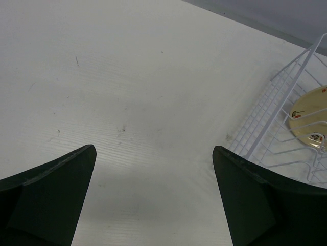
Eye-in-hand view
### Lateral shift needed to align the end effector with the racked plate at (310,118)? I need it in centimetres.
right 28.3

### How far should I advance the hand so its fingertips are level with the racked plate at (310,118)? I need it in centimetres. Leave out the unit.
16.4

